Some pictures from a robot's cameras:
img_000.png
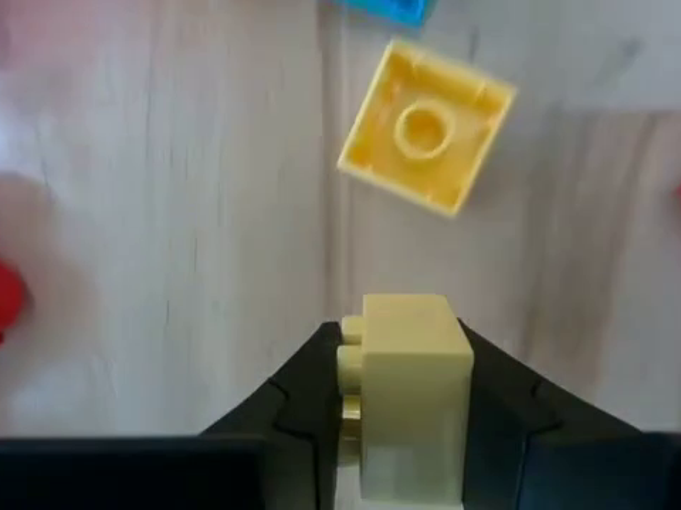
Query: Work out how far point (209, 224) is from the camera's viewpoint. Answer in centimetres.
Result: 14.5 cm
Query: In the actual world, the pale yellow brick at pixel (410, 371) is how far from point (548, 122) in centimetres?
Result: 8.4 cm
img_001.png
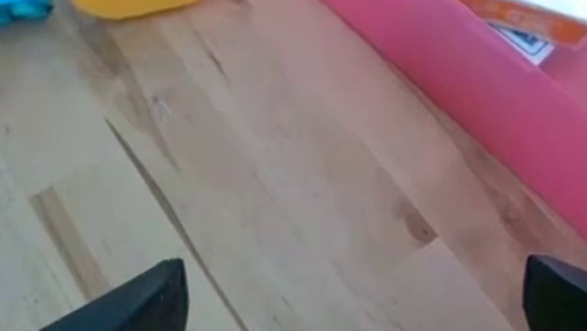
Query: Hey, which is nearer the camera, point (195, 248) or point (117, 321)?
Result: Point (117, 321)
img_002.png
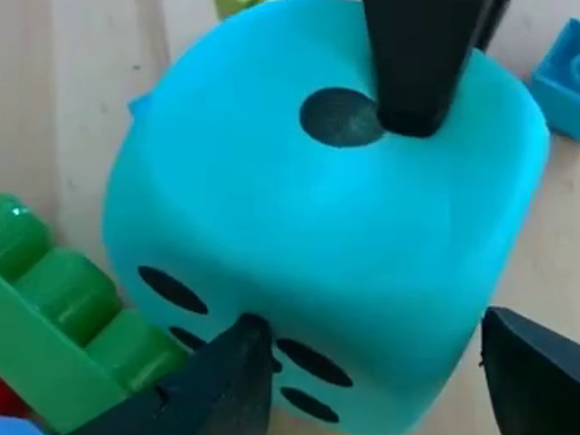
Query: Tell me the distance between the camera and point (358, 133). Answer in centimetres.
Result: 10.3 cm
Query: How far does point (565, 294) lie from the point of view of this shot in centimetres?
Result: 18.0 cm
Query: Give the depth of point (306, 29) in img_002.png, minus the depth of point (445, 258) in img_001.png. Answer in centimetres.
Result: -10.8 cm
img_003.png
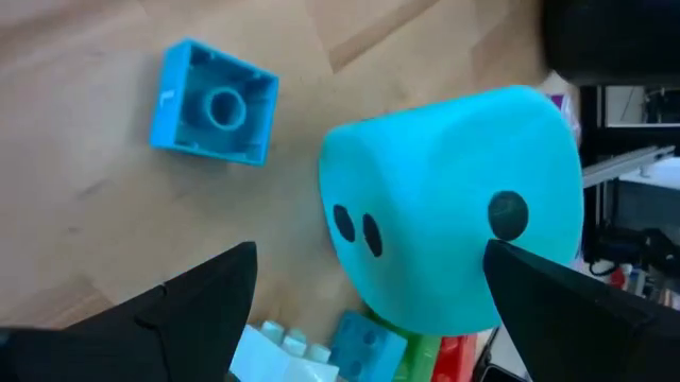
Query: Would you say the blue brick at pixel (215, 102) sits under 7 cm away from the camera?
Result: No
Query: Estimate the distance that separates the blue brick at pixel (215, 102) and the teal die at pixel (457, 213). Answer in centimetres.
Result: 8.3 cm
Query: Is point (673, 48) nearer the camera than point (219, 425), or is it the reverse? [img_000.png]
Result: Point (219, 425)
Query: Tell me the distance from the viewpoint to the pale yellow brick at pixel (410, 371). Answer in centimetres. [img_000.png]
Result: 7.8 cm
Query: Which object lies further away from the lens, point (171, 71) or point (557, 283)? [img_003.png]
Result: Point (171, 71)
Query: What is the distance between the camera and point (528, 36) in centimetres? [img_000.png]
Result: 12.2 cm
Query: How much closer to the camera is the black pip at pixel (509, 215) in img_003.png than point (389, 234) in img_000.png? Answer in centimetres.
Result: 2.0 cm
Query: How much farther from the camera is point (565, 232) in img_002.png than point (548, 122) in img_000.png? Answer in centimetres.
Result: 6.7 cm
